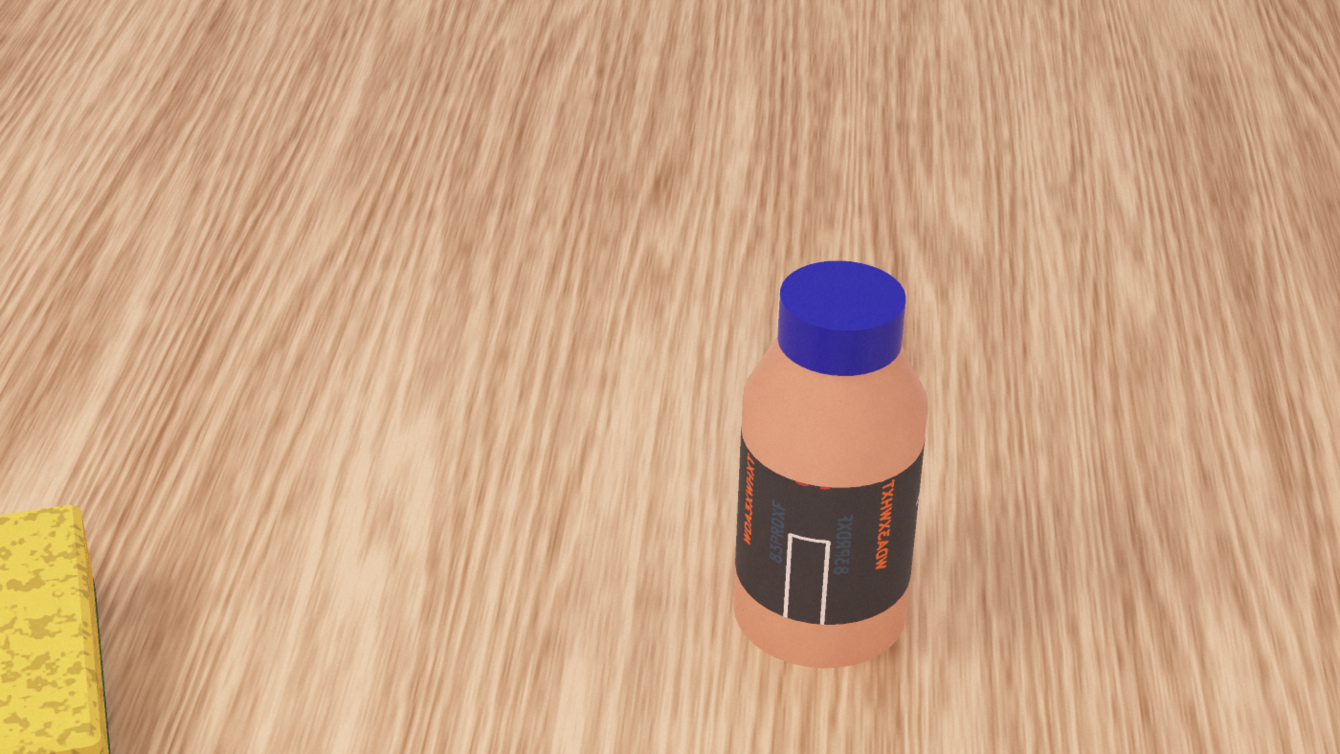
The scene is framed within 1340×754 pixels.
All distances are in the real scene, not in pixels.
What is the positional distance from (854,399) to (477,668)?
0.402 ft

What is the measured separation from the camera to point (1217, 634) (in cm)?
57.9

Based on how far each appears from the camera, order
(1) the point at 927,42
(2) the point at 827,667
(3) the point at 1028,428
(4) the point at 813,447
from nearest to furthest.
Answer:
1. (4) the point at 813,447
2. (2) the point at 827,667
3. (3) the point at 1028,428
4. (1) the point at 927,42

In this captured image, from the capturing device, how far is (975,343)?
0.685 meters

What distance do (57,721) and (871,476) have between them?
0.197 m

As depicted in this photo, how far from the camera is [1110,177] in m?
0.767

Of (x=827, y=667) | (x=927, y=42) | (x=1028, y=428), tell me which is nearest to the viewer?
(x=827, y=667)

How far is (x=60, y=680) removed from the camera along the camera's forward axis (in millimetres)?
515

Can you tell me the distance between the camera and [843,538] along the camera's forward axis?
541mm

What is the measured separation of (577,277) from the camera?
711mm

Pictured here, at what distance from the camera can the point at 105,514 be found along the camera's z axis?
611 mm

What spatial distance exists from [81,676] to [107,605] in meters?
0.067

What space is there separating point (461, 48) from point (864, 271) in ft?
1.124

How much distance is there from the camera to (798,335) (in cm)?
52.0

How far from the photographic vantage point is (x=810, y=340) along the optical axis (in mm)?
518

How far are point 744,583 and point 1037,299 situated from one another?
186 mm

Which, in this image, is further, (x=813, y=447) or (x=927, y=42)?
(x=927, y=42)

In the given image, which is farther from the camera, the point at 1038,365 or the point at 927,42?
the point at 927,42

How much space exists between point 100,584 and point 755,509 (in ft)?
0.585

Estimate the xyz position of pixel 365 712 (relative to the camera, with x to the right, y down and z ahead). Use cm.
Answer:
(-7.6, 8.3, 55.1)

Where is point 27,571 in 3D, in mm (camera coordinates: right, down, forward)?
(-158, 48, 546)

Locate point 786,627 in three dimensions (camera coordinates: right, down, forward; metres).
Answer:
(0.029, 0.063, 0.561)
